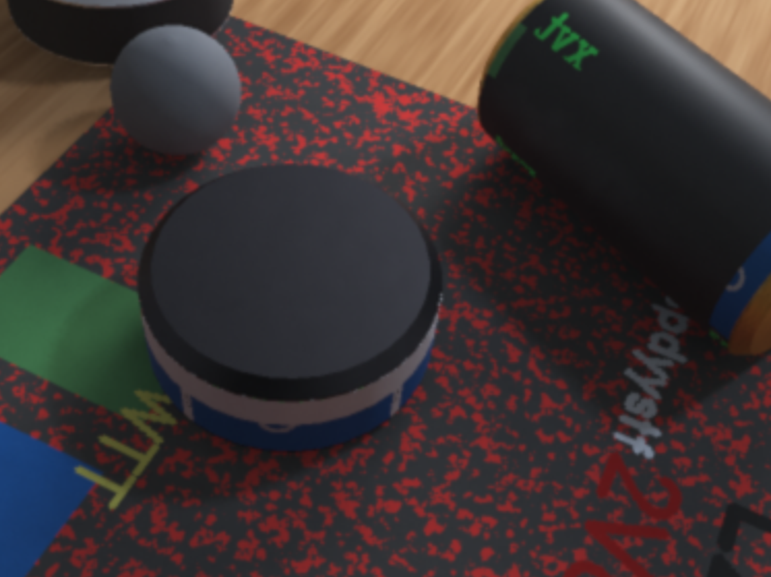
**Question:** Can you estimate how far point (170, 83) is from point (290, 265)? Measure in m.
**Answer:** ~0.081 m.

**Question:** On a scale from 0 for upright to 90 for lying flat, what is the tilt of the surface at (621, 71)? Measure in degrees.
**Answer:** ~64 deg.

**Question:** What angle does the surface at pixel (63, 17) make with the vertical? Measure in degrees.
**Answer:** ~0 deg.

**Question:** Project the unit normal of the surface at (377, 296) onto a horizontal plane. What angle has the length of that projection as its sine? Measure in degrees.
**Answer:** ~0 deg.

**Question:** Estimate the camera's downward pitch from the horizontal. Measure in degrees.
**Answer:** ~52 deg.

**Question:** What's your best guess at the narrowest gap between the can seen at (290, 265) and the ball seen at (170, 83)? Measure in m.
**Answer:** ~0.030 m.

